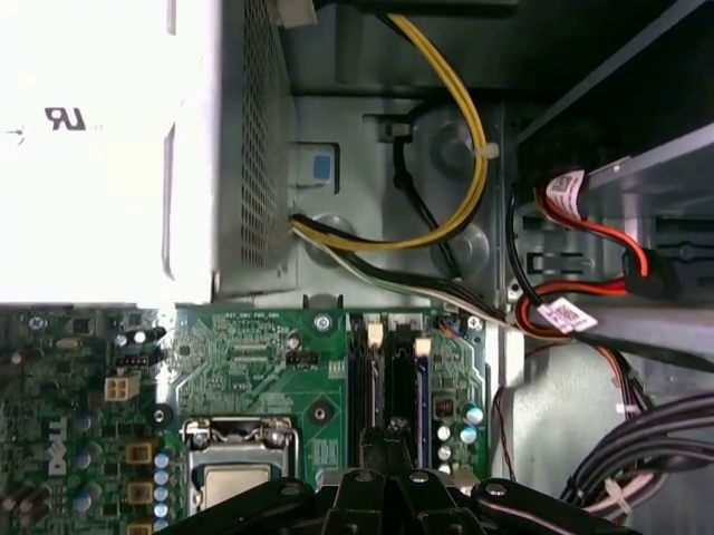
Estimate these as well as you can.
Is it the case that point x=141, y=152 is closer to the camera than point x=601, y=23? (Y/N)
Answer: Y
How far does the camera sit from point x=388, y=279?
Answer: 21 cm
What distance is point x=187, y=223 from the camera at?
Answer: 7 cm
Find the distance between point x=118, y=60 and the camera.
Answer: 7 cm
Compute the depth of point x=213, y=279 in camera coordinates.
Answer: 7 cm
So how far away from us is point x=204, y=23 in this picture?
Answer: 7 cm
